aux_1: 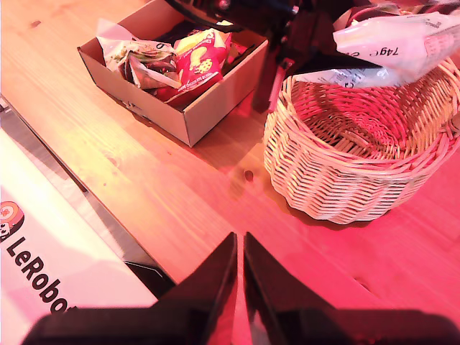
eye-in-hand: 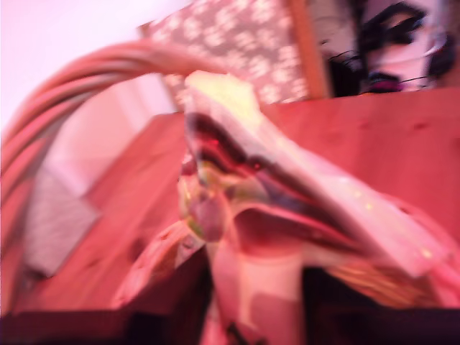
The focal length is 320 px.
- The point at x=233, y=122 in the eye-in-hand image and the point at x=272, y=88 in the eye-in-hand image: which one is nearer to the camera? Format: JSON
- {"answer": "point at x=233, y=122 in the eye-in-hand image"}
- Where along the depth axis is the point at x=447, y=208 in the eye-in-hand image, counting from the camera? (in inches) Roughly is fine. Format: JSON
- {"answer_in": 12}
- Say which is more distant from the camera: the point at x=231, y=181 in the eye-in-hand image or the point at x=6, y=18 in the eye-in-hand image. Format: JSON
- {"answer": "point at x=6, y=18 in the eye-in-hand image"}
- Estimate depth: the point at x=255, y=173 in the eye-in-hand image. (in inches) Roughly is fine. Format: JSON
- {"answer_in": 4}
